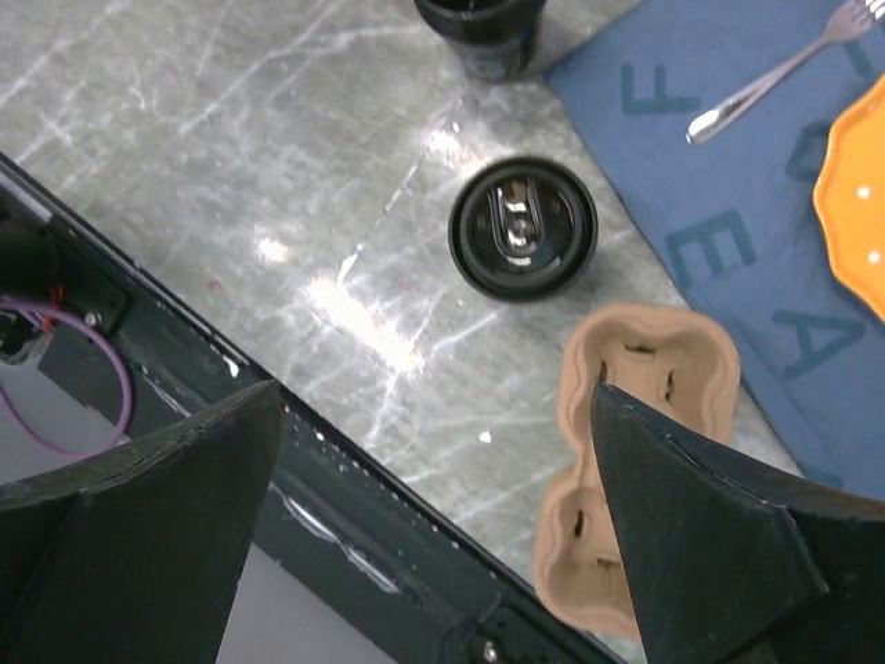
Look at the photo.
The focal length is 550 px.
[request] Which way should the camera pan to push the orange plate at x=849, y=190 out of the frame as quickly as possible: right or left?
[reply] Left.
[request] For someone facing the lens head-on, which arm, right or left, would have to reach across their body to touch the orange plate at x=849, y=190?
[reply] Right.
